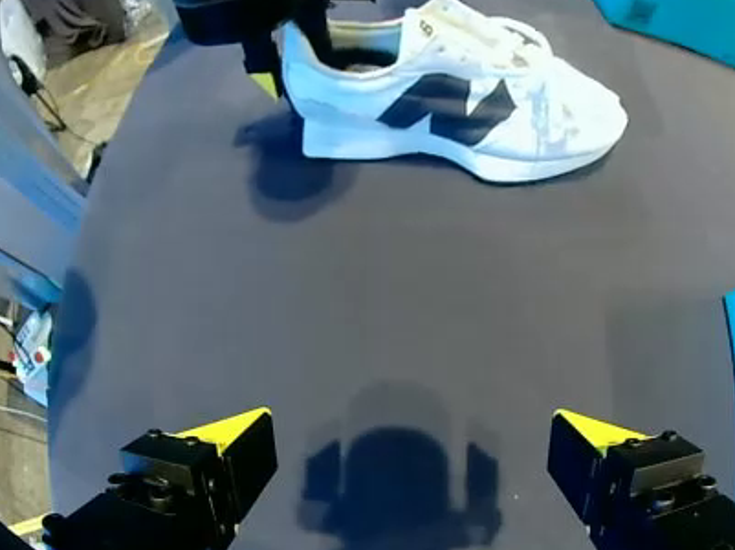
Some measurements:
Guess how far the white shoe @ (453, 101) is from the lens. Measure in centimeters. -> I'd say 25.0 cm.
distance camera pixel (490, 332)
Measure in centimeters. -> About 25.9 cm from the camera.
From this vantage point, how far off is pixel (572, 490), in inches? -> Roughly 3.5 in.
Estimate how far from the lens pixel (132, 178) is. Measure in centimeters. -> That's 34.1 cm.
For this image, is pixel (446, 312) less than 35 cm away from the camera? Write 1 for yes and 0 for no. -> 1
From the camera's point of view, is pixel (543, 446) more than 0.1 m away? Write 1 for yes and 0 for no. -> 1
